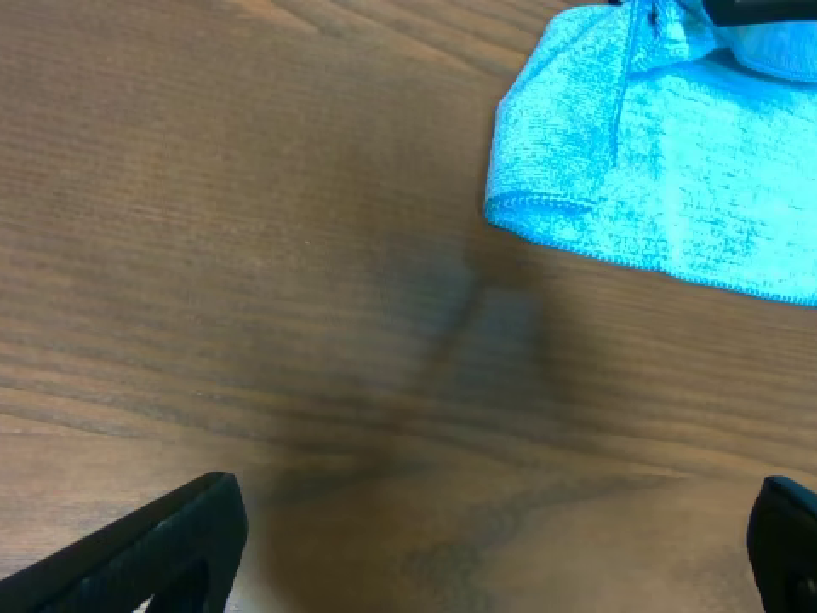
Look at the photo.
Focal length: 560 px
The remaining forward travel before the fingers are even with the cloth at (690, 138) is 22.4 centimetres.
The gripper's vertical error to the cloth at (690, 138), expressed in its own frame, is 2.5 centimetres up.
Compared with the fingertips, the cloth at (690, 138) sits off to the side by 10.3 centimetres to the right.
